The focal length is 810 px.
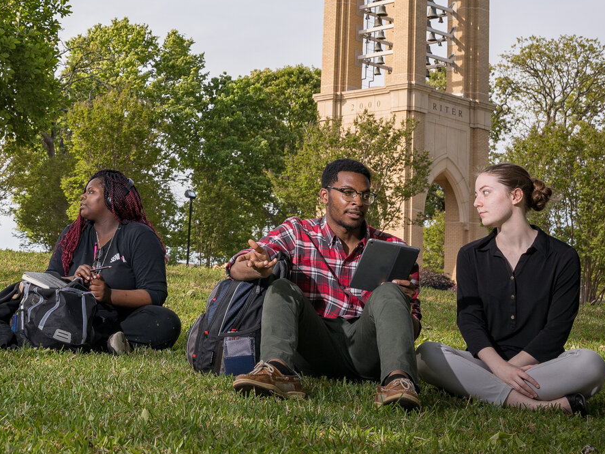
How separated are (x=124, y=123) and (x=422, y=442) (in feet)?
90.6

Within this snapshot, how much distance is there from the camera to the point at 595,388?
4.79m

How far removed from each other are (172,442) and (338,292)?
2.41 m

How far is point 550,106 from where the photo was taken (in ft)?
132

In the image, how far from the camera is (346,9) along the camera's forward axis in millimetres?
33394

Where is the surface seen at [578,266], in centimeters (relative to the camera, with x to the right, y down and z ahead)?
(170, 24, 503)

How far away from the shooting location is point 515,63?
40.2 m

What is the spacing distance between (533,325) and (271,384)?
68.1 inches

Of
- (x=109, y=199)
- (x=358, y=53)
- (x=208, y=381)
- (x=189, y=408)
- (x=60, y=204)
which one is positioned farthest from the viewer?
(x=60, y=204)

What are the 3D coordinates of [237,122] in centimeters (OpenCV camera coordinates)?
(-325, -522, 4030)

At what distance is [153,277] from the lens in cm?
650

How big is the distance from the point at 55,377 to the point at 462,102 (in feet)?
102

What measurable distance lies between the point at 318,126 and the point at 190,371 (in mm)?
19794

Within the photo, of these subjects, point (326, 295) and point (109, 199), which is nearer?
point (326, 295)

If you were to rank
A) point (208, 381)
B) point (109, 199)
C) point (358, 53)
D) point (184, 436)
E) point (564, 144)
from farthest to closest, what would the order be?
point (358, 53), point (564, 144), point (109, 199), point (208, 381), point (184, 436)

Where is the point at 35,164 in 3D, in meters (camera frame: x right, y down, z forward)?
(-13.06, -3.04, 39.35)

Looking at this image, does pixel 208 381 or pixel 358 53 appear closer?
pixel 208 381

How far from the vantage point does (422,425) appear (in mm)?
3851

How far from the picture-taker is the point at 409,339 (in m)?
4.46

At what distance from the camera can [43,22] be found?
17201 millimetres

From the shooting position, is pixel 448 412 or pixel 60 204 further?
pixel 60 204

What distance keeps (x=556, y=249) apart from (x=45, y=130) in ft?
46.8

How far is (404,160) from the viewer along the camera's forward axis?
76.9ft
